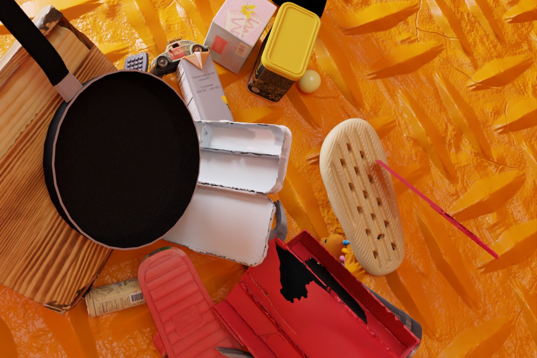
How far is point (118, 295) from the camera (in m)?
0.623
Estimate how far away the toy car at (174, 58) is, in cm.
76.5
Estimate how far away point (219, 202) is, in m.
0.622
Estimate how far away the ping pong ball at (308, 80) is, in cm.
81.6
